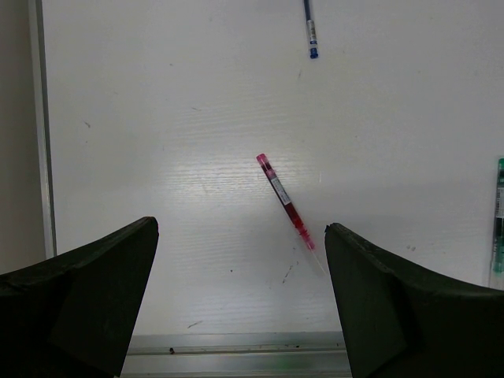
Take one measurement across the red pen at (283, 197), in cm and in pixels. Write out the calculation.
True size: about 11.4 cm
Edges: (259, 154), (313, 251)
Size in pixels = sqrt((313 - 259)^2 + (251 - 154)^2) = 111 px
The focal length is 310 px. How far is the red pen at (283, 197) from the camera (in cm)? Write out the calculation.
Distance = focal length * true size / size in pixels = 310 * 11.4 / 111 = 31.8 cm
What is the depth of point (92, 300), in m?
0.091
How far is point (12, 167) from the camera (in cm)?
34.9
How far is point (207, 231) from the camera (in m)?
0.332
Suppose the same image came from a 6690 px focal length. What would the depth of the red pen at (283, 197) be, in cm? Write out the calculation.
Distance = focal length * true size / size in pixels = 6690 * 11.4 / 111 = 687.1 cm
